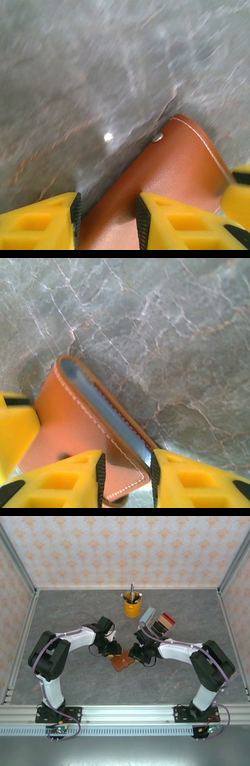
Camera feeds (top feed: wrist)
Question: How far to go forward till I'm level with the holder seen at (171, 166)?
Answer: 0.4 in.

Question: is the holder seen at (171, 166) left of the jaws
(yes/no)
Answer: No.

